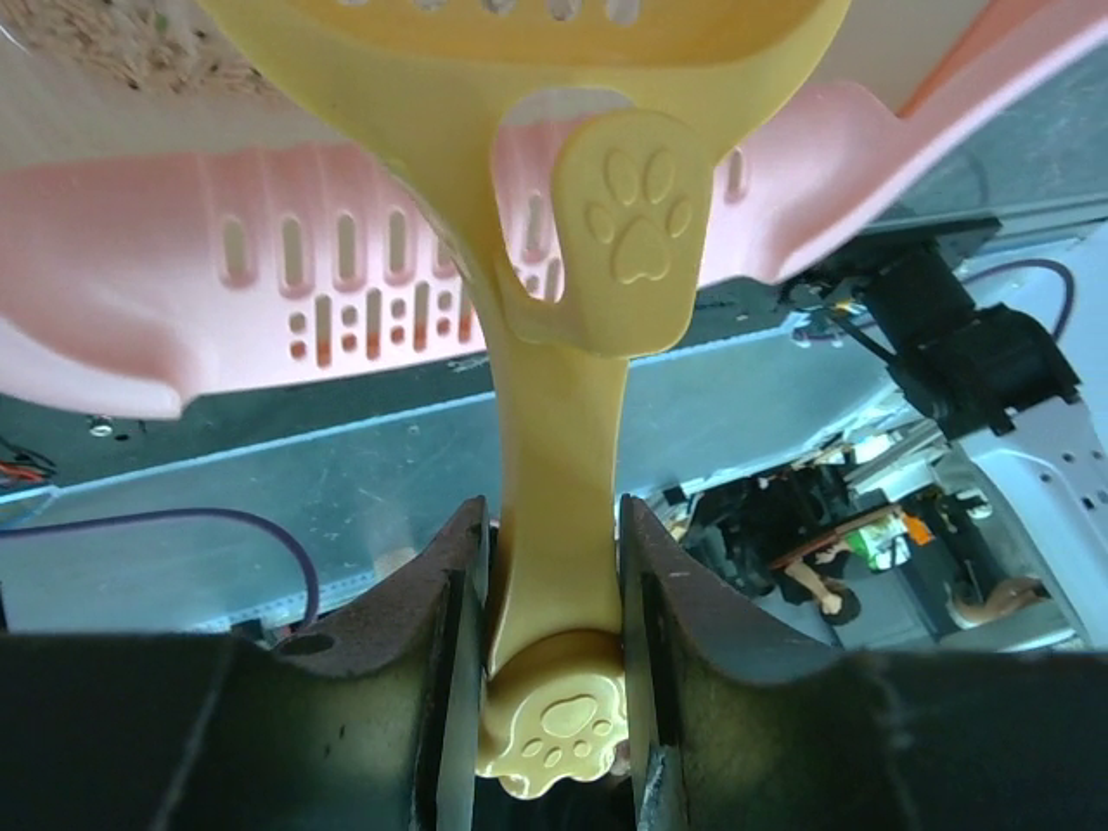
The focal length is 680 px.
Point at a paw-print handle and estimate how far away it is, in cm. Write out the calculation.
Location: (632, 172)
Edge pixels: (588, 349), (638, 110)
Size in the image = √((638 - 588)² + (349 - 110)²) = 244 px
Real size ≈ 3.1 cm
Distance = focal length · real size / size in the image = 680 · 3.1 / 244 = 8.6 cm
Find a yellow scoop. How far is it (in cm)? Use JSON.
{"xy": [421, 85], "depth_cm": 8.3}
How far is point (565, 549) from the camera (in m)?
0.121
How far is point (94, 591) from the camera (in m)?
0.485
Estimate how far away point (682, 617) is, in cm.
8.2
